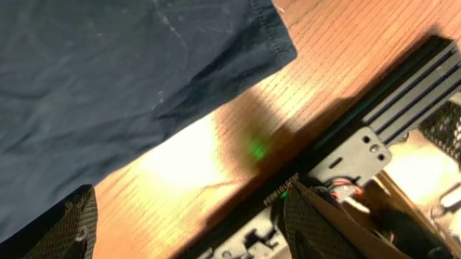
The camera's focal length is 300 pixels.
**Tell me how far the end effector's fingertips are from the navy cloth at <81, 37>.**
The navy cloth at <81, 37> sits 15.8 centimeters from the gripper's fingertips.

